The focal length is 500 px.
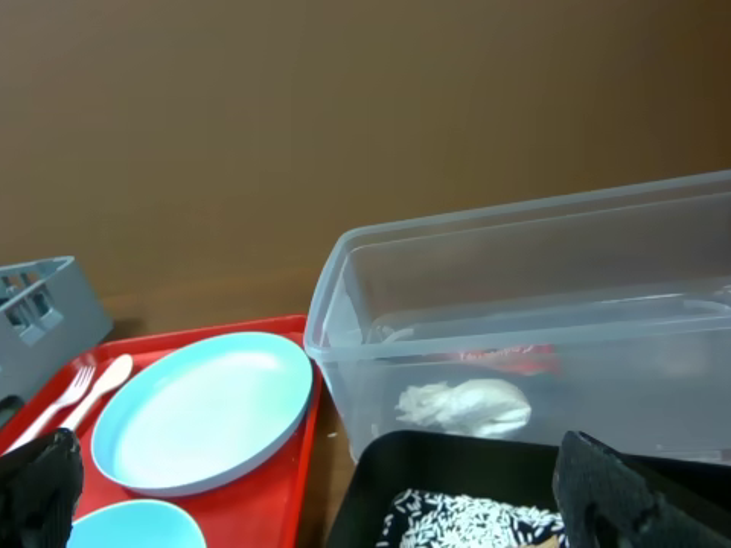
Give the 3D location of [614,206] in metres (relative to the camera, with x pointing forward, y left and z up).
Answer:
(0.395, -0.189, 0.052)

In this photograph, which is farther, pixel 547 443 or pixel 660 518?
pixel 547 443

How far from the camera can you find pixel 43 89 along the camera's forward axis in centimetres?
57.1

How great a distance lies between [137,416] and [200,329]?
0.393 feet

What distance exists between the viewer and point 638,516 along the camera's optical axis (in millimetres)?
75

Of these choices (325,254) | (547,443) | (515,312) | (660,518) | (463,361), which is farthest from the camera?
(325,254)

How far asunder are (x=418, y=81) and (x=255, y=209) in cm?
24.8

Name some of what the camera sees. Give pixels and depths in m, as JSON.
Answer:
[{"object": "plain brown wall", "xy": [217, 124], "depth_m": 0.575}]

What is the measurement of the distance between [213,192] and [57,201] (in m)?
0.232

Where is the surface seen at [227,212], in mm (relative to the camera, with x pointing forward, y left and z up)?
(625, 179, 80)

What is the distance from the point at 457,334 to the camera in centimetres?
43.7

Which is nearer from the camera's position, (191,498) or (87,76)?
(191,498)

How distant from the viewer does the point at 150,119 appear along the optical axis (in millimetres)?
578

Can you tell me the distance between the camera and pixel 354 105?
1.821 ft

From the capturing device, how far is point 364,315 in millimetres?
433

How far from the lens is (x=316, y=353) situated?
0.280 meters

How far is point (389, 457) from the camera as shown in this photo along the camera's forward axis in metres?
0.292

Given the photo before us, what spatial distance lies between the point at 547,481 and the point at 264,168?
0.460 meters
